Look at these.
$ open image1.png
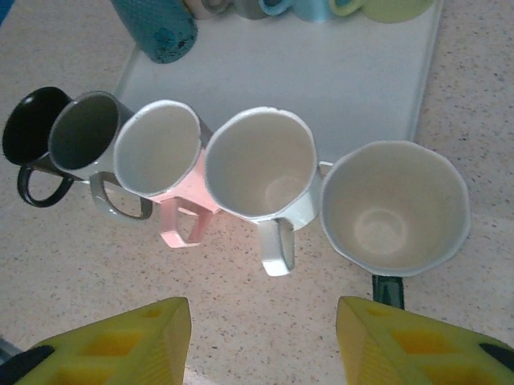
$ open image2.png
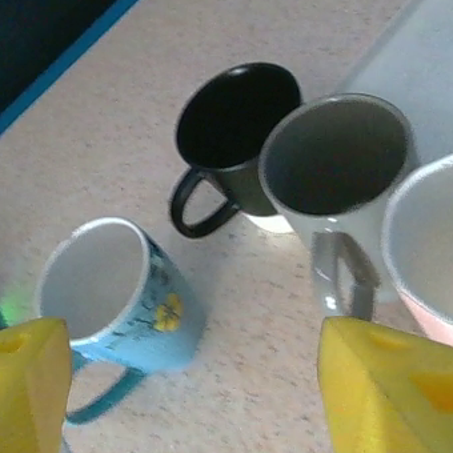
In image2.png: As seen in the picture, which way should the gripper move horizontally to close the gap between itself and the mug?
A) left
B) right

A)

